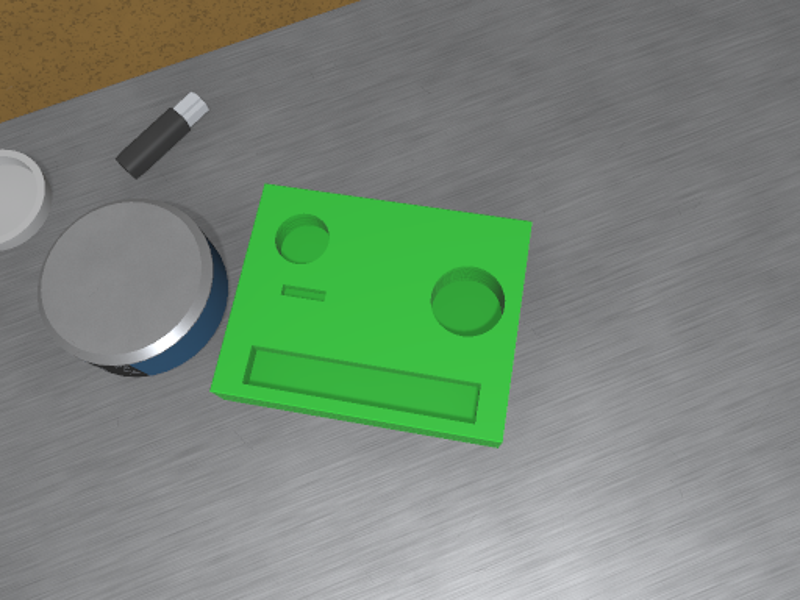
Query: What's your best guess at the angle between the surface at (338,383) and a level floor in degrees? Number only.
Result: 0
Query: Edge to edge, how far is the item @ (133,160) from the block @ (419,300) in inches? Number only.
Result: 3
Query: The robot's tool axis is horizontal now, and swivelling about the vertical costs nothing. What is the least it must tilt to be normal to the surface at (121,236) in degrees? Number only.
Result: 90
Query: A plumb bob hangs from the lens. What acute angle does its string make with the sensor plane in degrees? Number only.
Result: 72
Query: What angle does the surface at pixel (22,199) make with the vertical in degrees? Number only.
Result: 90
